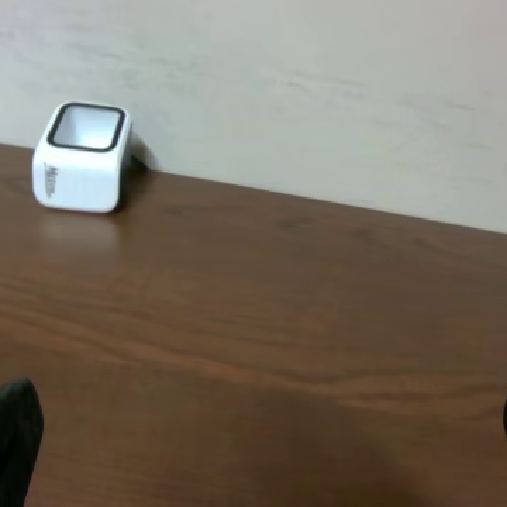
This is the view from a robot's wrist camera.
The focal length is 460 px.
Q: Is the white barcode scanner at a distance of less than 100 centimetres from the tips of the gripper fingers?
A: yes
